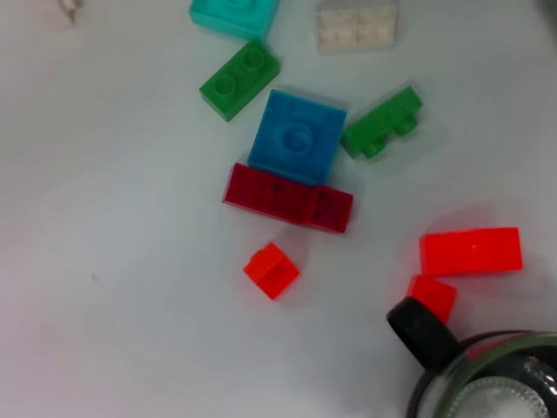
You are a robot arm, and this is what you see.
**Question:** From point 58,320, how far is point 251,328 in inches?
**Answer:** 3.0 in

**Question:** Distance of point 3,215 from the lens in inches?
**Answer:** 8.5 in

**Question:** How far does the camera sit from point 58,320 in inches?
**Answer:** 8.2 in

**Question:** From the camera, how far is point 211,296 in inches?
**Answer:** 8.2 in

**Question:** depth from camera for point 311,214
I need it in inches.
**Answer:** 8.2 in

**Question:** Work out how far point 443,349 is from the camera's viewpoint. I need it in inches.
**Answer:** 7.2 in

**Question:** Can you measure point 311,214 to point 538,309 in inches?
**Answer:** 3.8 in

